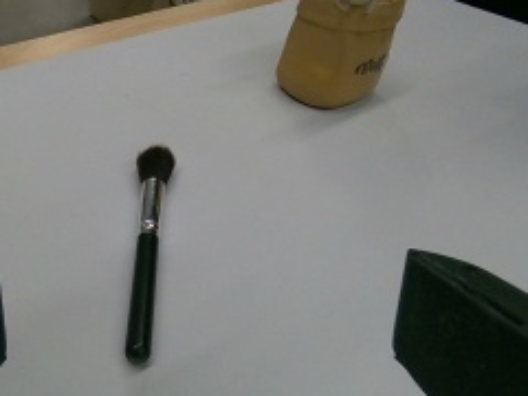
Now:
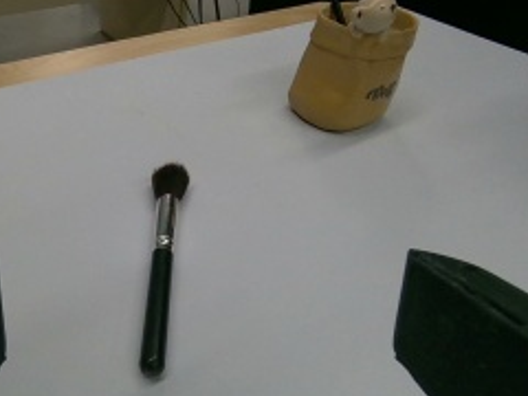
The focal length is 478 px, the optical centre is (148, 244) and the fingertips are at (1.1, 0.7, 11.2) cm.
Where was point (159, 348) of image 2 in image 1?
[145, 334]
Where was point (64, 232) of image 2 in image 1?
[50, 220]
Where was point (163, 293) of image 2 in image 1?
[149, 279]
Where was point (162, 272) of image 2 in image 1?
[147, 257]
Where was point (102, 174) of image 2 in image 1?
[87, 159]
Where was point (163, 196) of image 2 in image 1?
[148, 180]
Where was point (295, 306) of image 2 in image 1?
[286, 291]
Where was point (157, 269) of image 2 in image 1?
[142, 254]
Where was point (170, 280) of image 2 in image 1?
[156, 265]
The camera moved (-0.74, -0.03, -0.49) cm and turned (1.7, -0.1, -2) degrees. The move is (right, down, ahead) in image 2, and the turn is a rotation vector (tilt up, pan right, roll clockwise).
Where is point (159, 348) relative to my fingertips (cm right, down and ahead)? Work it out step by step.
In image 1: (145, 334)
Lens distortion: small
Without the rotation = (145, 334) rotated by (-1.7, 0.1, 2) degrees = (142, 349)
Shift in x = 142 − 159 = -17 px
Pixels from centre = 142 − 148 = -6 px
Depth = (focal length × move right − pixels from centre × move ahead) / shift = (478 × (-0.74) − (-6) × (-0.49)) / (-17) = (-353.72 − 2.94) / (-17) = -356.66 / (-17) = 21.0 cm
Right of the camera = (x − centre x) × depth / focal length = (159 − 148) × 21.0 / 478 = 0.5 cm
Down from the camera = (y − centre y) × depth / focal length = (348 − 244) × 21.0 / 478 = 4.6 cm
From the fingertips = (right, down, depth) − fingertips = (0.5, 4.6, 21.0) − (1.1, 0.7, 11.2) = (-0.6, 3.9, 9.8) cm
Between the fingers? no
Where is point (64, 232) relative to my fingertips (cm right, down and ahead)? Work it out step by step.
In image 1: (50, 220)
Lens distortion: small, but the shift is too small to rely on once the turn is undone
Estimated depth ≈ 28.3 cm
Right of the camera = (x − centre x) × depth / focal length = (64 − 148) × 28.3 / 478 = -5.0 cm
Down from the camera = (y − centre y) × depth / focal length = (232 − 244) × 28.3 / 478 = -0.7 cm
From the fingertips = (right, down, depth) − fingertips = (-5.0, -0.7, 28.3) − (1.1, 0.7, 11.2) = (-6.1, -1.4, 17.1) cm
Between the fingers? no
